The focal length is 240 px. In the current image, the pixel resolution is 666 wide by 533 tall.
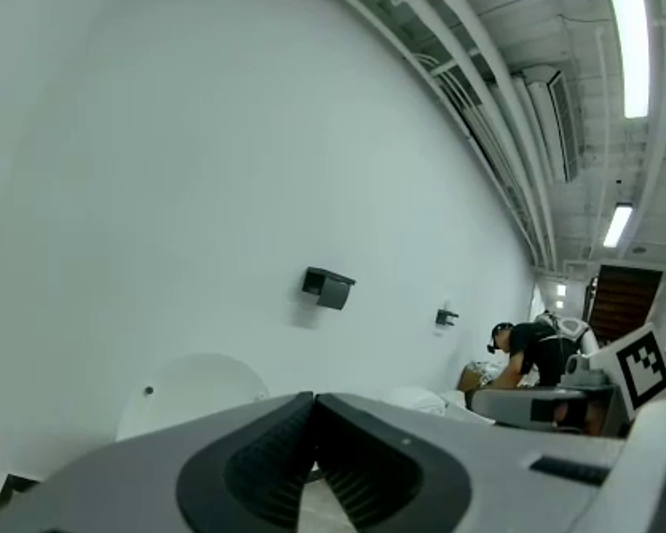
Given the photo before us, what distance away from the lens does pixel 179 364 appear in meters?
0.422

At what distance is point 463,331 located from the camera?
202.6cm

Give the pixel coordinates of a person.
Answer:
[539, 348]

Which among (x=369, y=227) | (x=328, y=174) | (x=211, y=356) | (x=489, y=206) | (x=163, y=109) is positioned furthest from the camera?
(x=489, y=206)

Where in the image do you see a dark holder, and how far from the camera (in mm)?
[328, 288], 884 mm

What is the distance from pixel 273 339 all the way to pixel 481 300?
222.9 cm

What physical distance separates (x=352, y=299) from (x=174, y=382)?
0.816m

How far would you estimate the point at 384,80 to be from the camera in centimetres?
115.9

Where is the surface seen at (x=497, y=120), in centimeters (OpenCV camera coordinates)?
(118.2, -105.1, 141.7)

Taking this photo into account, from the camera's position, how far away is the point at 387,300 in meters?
1.270

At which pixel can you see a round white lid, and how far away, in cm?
(197, 393), 43.8 cm

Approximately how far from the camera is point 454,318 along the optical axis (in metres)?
1.735

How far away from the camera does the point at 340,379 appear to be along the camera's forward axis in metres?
1.106

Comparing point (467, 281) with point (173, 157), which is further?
point (467, 281)

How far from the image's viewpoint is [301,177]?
89.5 centimetres

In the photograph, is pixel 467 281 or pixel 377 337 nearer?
pixel 377 337

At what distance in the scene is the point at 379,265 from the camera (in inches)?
47.56

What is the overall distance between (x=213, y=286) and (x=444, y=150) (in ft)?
5.672

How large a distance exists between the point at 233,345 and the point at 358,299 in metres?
0.602

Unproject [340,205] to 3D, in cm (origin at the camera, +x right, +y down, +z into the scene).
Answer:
(3.6, -26.6, 102.8)
